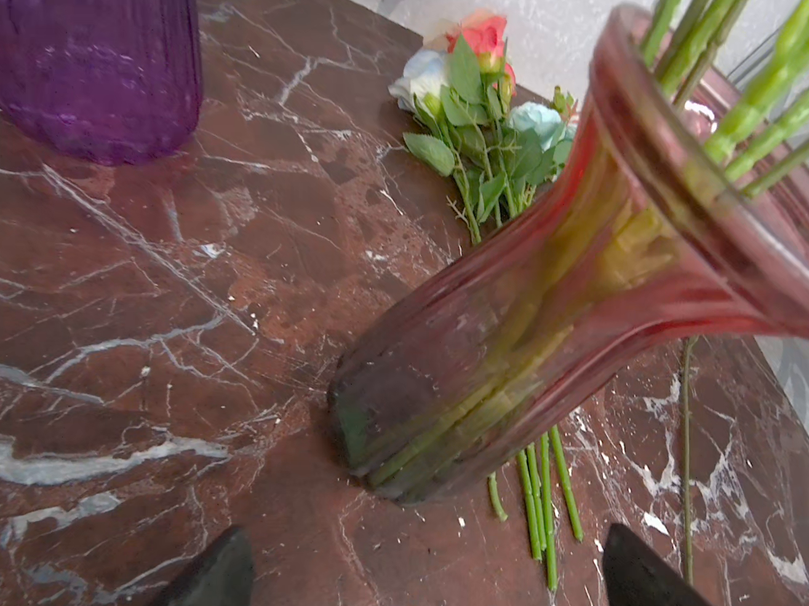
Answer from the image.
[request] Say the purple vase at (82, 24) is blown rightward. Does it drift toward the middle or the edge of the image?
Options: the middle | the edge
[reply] the middle
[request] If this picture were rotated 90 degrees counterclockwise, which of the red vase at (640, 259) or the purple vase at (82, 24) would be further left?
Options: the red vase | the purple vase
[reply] the purple vase
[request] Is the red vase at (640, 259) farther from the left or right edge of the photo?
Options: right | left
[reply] left
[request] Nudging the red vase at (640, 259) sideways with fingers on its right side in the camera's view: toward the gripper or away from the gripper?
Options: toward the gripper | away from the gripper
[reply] toward the gripper
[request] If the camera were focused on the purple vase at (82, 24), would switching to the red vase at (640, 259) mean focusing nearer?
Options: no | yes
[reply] yes
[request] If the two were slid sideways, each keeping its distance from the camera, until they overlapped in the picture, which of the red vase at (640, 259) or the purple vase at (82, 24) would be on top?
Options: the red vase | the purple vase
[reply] the red vase
